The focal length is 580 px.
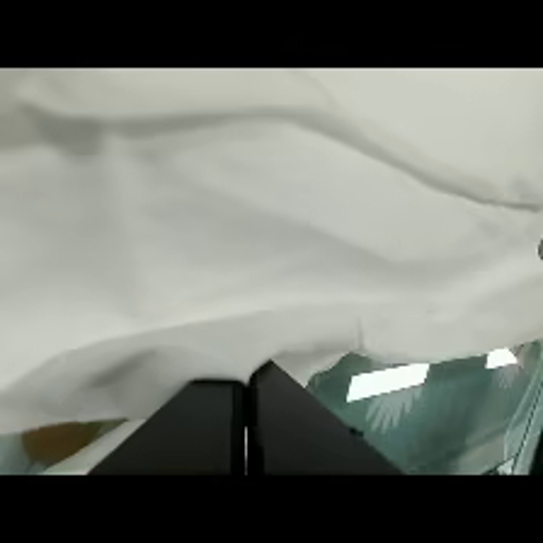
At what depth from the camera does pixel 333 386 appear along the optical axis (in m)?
0.41

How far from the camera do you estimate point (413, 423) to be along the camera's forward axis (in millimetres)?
532

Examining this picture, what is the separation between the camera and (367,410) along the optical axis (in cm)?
45.9

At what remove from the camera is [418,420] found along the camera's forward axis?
0.54 m
